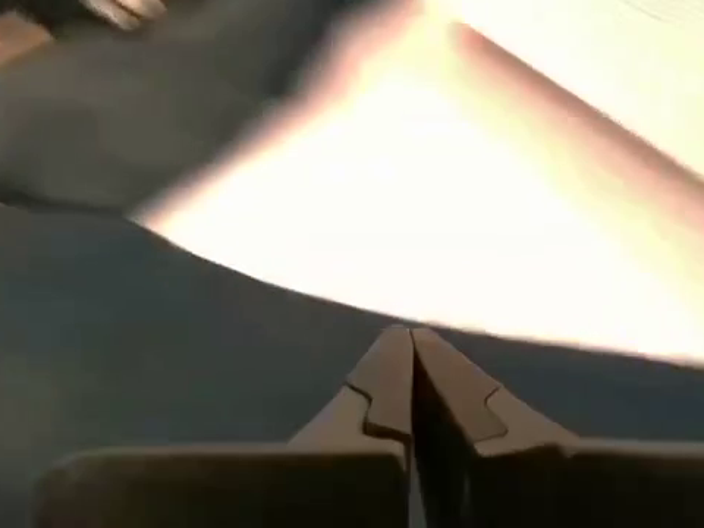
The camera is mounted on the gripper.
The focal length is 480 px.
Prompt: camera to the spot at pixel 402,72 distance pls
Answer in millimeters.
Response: I'd say 393 millimeters.

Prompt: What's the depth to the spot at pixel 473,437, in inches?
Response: That's 2.4 inches.

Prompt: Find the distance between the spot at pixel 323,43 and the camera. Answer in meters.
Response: Roughly 0.438 meters from the viewpoint.

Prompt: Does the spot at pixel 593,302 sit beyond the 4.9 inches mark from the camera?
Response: yes

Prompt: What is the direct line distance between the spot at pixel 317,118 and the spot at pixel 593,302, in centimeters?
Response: The distance is about 24.4 centimeters.

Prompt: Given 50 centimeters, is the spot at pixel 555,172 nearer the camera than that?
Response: yes

